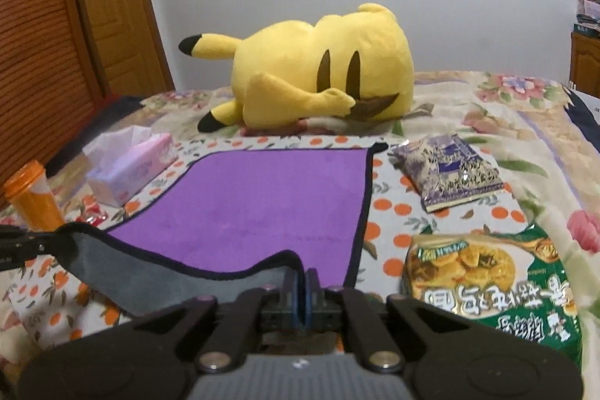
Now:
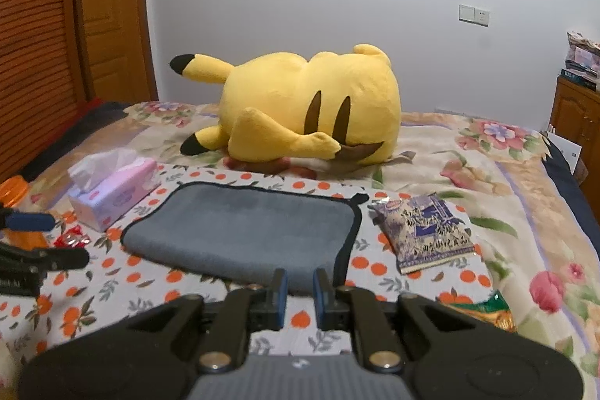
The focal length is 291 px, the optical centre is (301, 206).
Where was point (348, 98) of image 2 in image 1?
[356, 52]
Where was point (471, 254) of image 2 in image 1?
[501, 190]
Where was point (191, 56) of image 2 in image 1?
[199, 36]
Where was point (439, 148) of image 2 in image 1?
[458, 101]
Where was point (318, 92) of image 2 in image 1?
[327, 51]
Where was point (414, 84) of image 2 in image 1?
[430, 51]
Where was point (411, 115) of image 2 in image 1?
[427, 73]
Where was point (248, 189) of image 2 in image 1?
[265, 151]
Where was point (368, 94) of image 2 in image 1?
[376, 46]
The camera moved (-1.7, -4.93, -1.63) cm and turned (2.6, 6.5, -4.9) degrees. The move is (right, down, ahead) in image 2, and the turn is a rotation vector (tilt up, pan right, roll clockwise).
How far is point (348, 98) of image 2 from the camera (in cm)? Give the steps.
Match in image 1: (356, 52)
Lens distortion: too large to triangulate
Estimated depth: about 49.5 cm
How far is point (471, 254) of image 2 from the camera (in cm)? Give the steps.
Match in image 1: (501, 190)
Lens distortion: too large to triangulate
Estimated depth: about 33.8 cm
